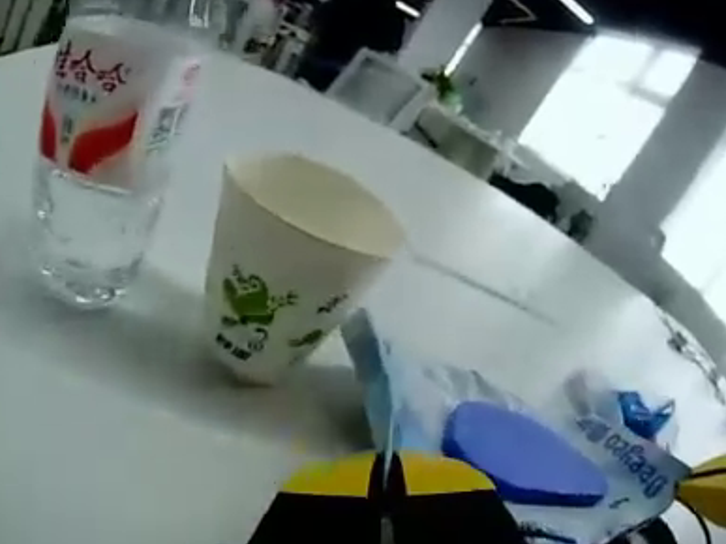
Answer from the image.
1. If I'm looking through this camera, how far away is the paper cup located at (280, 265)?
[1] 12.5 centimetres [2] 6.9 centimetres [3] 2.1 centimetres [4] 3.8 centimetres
1
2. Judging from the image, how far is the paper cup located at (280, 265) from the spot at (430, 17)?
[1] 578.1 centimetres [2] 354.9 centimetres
1
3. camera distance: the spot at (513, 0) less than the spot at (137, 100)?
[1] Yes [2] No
2
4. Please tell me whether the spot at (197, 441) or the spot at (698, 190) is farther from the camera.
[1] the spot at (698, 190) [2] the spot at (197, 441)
1
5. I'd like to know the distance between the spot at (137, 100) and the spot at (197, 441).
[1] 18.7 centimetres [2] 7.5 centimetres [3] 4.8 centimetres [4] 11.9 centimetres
4
